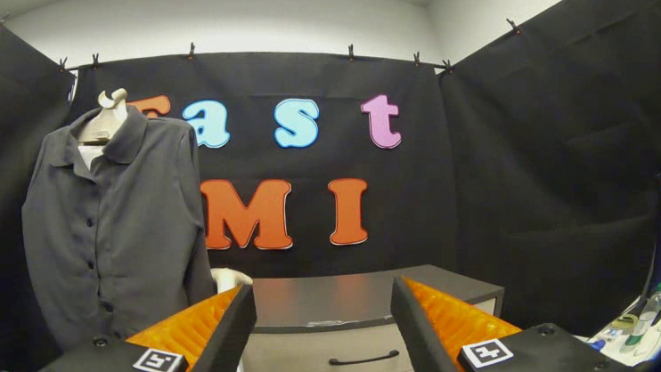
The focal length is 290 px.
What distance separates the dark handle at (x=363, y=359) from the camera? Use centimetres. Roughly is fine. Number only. 44
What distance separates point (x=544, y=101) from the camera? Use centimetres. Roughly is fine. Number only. 94
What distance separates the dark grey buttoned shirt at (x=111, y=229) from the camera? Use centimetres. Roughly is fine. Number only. 47
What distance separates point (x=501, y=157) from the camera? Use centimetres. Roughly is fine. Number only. 122
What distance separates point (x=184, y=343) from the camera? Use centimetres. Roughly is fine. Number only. 8
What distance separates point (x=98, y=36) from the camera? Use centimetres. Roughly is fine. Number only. 143
